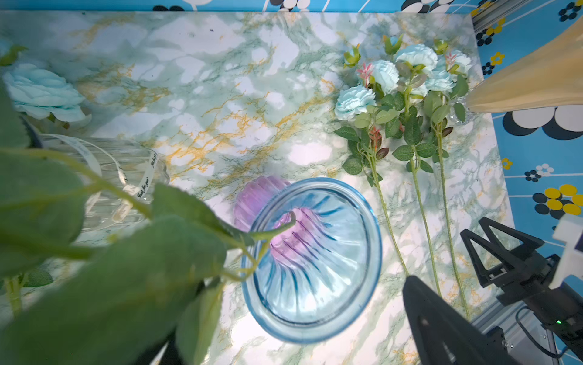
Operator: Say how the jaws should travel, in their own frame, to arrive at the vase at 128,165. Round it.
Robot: left by 16 centimeters; up by 1 centimeter; forward by 11 centimeters
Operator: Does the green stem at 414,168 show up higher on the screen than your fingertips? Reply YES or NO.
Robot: YES
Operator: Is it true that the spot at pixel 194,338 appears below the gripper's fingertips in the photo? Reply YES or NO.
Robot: YES
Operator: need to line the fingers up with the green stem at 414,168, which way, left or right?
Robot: right
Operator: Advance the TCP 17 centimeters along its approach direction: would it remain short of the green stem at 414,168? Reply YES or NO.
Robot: YES
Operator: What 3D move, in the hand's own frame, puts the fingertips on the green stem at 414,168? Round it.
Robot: right by 24 centimeters; down by 10 centimeters; forward by 32 centimeters
